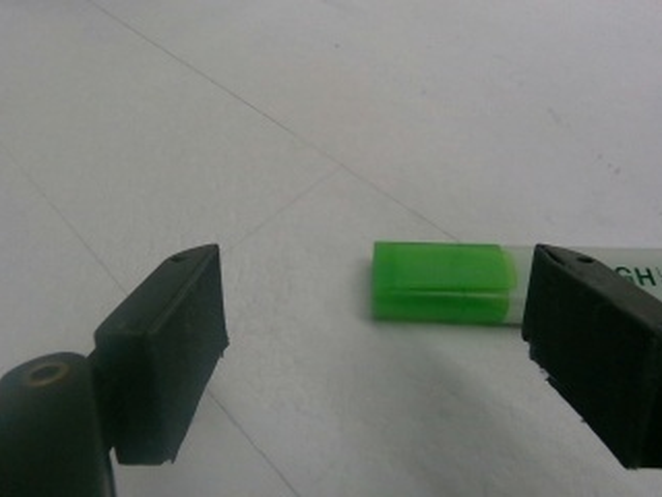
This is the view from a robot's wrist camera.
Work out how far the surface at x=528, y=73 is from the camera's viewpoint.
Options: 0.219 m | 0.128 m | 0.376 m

0.219 m

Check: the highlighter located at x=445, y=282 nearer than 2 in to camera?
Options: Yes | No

No

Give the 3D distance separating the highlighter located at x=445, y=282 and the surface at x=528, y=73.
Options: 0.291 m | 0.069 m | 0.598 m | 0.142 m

0.142 m

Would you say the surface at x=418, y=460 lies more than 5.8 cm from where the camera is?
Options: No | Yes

Yes

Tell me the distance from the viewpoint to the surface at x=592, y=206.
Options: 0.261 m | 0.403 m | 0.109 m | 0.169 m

0.169 m

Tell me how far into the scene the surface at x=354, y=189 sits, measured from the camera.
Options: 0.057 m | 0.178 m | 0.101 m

0.178 m

